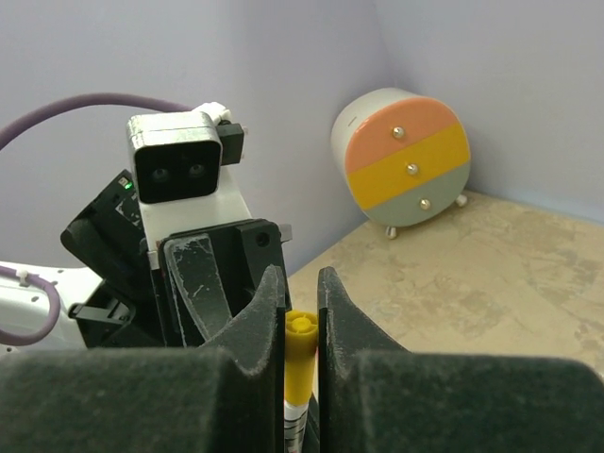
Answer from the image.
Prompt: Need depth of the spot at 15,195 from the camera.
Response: Approx. 63.9cm.

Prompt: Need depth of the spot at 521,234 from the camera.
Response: Approx. 69.4cm.

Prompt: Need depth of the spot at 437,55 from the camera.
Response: Approx. 76.3cm.

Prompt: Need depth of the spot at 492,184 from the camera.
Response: Approx. 81.8cm.

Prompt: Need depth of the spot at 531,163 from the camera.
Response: Approx. 71.4cm.

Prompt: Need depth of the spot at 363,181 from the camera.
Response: Approx. 74.5cm.

